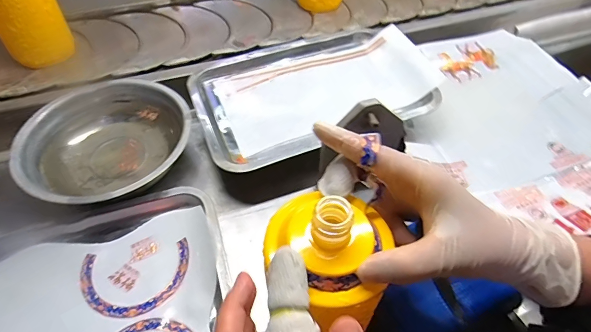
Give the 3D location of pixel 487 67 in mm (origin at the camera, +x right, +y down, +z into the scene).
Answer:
(329, -168, 637)

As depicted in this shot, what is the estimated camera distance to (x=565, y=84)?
591mm

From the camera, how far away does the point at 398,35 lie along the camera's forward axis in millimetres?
556

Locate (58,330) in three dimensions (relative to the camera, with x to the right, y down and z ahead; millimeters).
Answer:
(-234, 162, 366)

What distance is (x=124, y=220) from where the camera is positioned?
17.25 inches

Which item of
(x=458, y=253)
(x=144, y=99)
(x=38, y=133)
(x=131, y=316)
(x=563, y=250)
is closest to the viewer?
(x=458, y=253)

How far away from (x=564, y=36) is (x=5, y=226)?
0.981 meters

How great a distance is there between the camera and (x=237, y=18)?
2.250ft

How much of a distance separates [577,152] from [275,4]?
1.835ft

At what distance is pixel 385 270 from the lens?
0.223 m

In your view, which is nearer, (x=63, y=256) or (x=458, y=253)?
(x=458, y=253)

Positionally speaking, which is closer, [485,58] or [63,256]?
[63,256]

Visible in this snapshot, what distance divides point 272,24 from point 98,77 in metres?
0.305

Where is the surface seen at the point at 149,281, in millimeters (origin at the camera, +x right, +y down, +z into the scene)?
(-156, 123, 396)

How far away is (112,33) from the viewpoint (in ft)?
2.101

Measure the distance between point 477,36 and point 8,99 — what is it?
761mm

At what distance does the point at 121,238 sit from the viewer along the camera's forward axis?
1.397ft

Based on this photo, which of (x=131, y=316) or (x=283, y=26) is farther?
(x=283, y=26)

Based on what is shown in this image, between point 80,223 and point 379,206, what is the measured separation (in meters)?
0.351

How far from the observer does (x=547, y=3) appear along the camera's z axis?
74.0 cm

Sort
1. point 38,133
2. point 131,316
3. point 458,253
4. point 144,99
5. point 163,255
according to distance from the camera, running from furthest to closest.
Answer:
point 144,99
point 38,133
point 163,255
point 131,316
point 458,253

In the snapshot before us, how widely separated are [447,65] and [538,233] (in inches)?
17.34

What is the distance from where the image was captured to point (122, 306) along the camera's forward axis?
380 mm
